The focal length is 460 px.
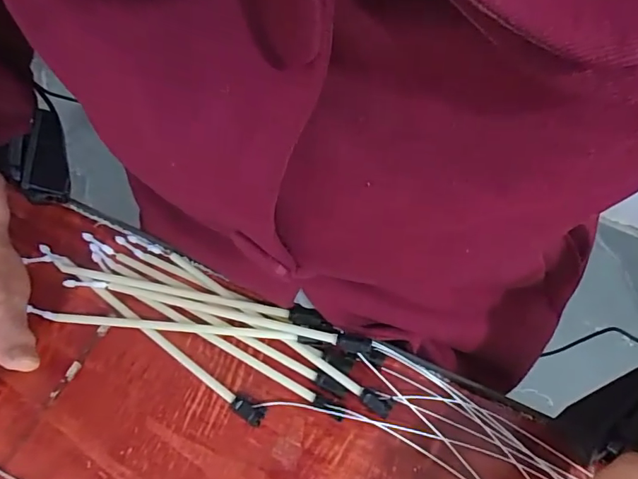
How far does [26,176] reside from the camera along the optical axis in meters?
0.361

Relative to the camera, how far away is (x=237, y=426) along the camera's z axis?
12.51 inches

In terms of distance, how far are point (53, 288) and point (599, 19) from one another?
1.255 ft

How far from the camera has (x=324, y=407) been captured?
309 mm

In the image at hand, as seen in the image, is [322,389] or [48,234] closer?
[322,389]

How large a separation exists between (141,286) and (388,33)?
0.913 feet

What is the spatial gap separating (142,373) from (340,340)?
0.144 meters

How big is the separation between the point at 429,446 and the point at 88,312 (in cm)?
26.5

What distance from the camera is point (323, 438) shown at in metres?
0.311

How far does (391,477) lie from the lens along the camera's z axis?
29.7cm

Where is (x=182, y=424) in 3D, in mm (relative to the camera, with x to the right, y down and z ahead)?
(-91, 125, 320)

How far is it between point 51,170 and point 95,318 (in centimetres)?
12.0

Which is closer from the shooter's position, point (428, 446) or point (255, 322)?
point (428, 446)

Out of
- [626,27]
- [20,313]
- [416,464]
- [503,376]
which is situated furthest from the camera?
[503,376]

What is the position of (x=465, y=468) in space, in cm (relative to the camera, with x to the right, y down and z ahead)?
(9.7, 15.1, 29.6)

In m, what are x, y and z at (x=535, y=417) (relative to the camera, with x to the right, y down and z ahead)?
(0.152, 0.125, 0.309)

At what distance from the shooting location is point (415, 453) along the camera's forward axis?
30.2 centimetres

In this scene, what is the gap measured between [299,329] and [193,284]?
9.3 cm

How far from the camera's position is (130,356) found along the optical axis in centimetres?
34.2

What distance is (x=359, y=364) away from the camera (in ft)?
1.066

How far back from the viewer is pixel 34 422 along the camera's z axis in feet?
1.070

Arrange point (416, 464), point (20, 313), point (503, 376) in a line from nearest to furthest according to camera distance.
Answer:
point (416, 464)
point (20, 313)
point (503, 376)
